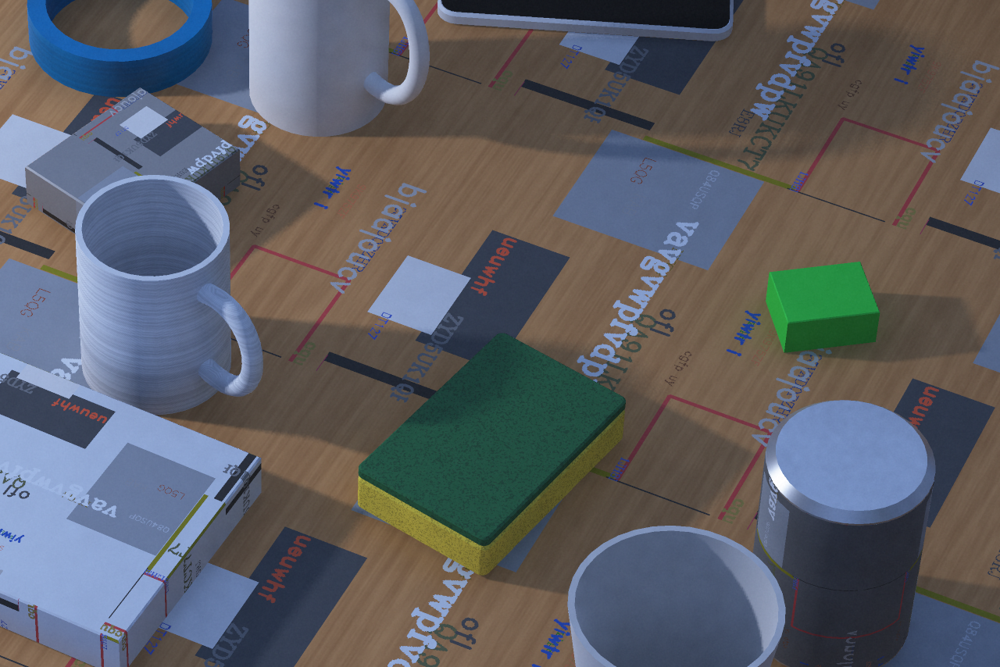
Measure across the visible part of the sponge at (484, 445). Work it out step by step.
Physical size ≈ 7.8 cm
Opposite edges: (433, 394), (550, 510)
Size in the image = √((550 − 433)² + (510 − 394)²) = 165 px
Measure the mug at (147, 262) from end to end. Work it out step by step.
Physical size ≈ 11.3 cm
Opposite edges: (127, 178), (184, 410)
Size in the image = √((184 − 127)² + (410 − 178)²) = 239 px
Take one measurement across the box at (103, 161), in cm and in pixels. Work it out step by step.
Physical size ≈ 9.6 cm
Opposite edges: (26, 180), (215, 135)
Size in the image = √((215 − 26)² + (180 − 135)²) = 194 px
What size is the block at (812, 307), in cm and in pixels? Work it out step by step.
Physical size ≈ 5.1 cm
Opposite edges: (770, 313), (875, 300)
Size in the image = √((875 − 770)² + (313 − 300)²) = 106 px
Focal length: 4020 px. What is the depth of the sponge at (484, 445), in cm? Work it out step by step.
Depth = focal length × physical size ÷ size in the image = 4020 × 7.8 ÷ 165 = 190.0 cm
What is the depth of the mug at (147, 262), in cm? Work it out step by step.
Depth = focal length × physical size ÷ size in the image = 4020 × 11.3 ÷ 239 = 190.1 cm
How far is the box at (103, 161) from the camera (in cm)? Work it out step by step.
Depth = focal length × physical size ÷ size in the image = 4020 × 9.6 ÷ 194 = 198.9 cm
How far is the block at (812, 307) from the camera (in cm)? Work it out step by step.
Depth = focal length × physical size ÷ size in the image = 4020 × 5.1 ÷ 106 = 193.4 cm
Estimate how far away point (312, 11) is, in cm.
198.1
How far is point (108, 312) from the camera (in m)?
1.856
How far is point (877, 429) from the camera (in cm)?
175.6
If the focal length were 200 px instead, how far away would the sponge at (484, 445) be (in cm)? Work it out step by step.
Depth = focal length × physical size ÷ size in the image = 200 × 7.8 ÷ 165 = 9.5 cm
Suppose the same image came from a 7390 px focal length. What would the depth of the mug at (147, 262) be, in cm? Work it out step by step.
Depth = focal length × physical size ÷ size in the image = 7390 × 11.3 ÷ 239 = 349.4 cm
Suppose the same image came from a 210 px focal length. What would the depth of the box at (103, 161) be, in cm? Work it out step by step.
Depth = focal length × physical size ÷ size in the image = 210 × 9.6 ÷ 194 = 10.4 cm
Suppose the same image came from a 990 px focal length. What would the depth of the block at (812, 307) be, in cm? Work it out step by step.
Depth = focal length × physical size ÷ size in the image = 990 × 5.1 ÷ 106 = 47.6 cm
